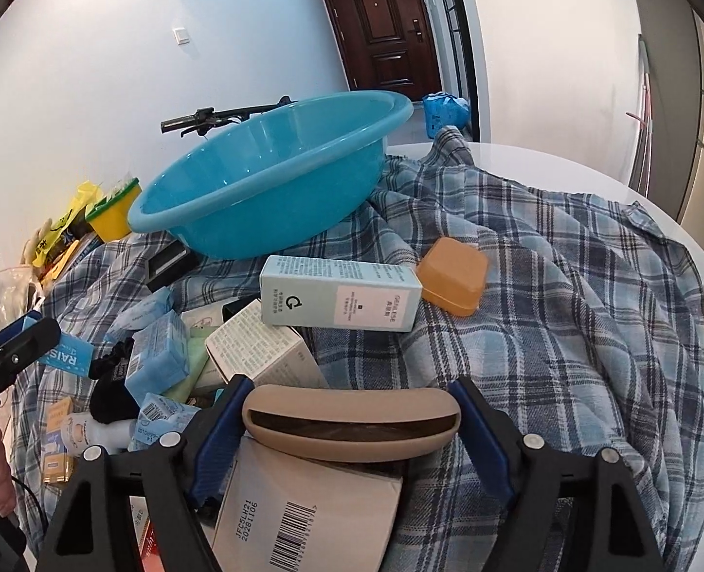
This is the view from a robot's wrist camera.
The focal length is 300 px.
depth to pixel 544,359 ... 0.133 metres
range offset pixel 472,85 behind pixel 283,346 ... 1.688 metres
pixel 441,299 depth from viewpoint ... 0.164 metres
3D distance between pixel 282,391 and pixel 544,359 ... 0.133 metres
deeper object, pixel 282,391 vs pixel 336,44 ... pixel 336,44
